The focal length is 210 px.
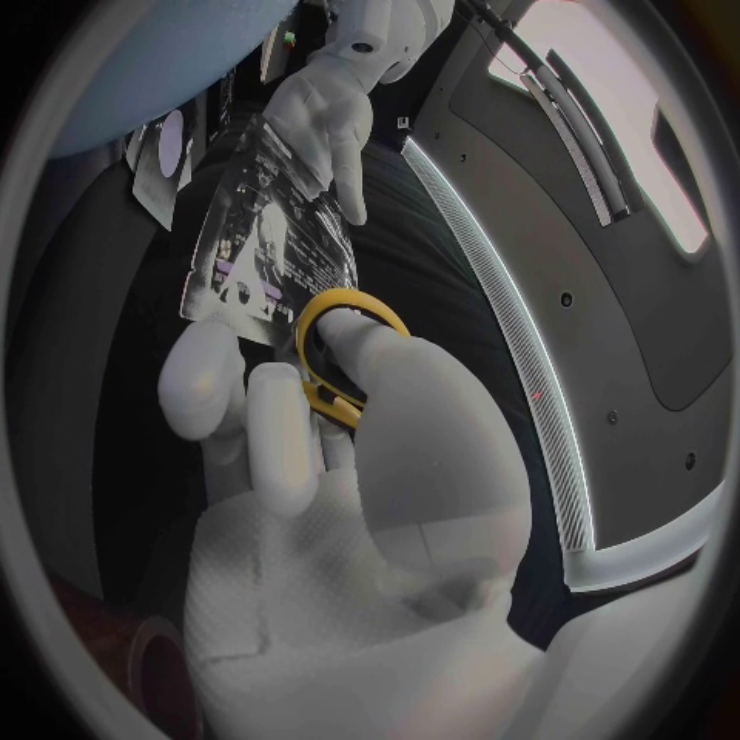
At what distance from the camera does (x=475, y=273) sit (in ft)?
4.617

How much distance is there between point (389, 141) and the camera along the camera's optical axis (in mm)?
1833

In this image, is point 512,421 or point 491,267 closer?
point 512,421

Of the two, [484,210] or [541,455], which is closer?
[541,455]

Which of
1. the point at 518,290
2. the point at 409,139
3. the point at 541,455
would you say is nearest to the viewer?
the point at 541,455

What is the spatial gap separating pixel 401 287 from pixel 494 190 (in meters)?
1.170

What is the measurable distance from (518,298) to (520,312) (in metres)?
0.078

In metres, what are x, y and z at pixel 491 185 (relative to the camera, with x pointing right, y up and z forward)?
(0.983, 1.142, 1.196)

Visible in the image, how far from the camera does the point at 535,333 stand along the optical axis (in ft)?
3.489

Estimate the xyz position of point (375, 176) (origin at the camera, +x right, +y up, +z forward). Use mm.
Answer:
(82, 1144, 1289)

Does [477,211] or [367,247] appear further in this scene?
[477,211]

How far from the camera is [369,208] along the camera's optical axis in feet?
3.446

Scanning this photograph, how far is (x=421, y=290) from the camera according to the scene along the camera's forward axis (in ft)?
3.261

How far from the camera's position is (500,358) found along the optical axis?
1140 mm

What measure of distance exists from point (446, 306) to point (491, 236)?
77.3 centimetres

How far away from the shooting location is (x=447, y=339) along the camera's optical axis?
0.952 meters

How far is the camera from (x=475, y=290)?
4.344ft

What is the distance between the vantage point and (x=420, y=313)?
3.012 ft

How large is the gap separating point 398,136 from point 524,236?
70.42 inches

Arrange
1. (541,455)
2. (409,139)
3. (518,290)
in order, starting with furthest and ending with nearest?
(409,139), (518,290), (541,455)

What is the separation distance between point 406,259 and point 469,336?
0.482 metres

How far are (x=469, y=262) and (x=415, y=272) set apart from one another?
0.749m

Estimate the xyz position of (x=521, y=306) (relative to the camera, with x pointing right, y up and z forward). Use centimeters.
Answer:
(105.3, 34.0, 113.3)
